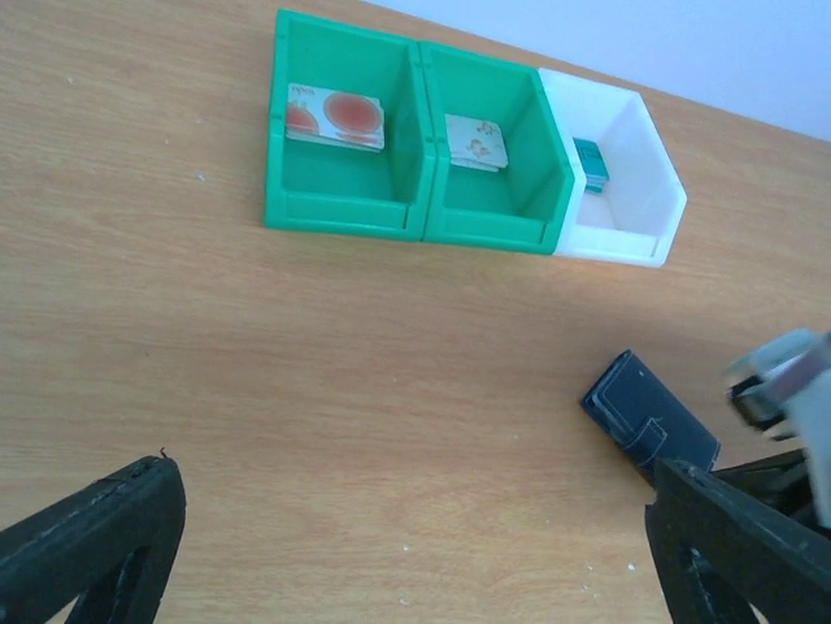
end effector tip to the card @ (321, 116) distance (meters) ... 0.415
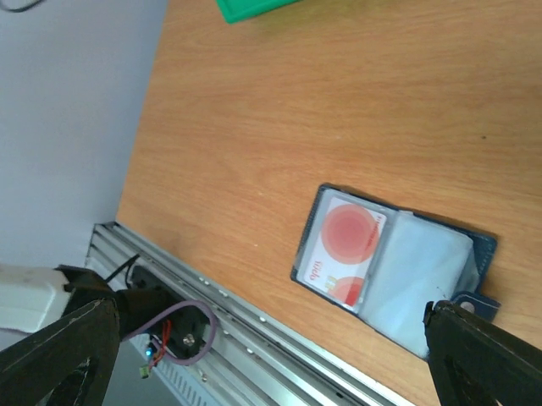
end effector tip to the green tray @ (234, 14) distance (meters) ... 0.433
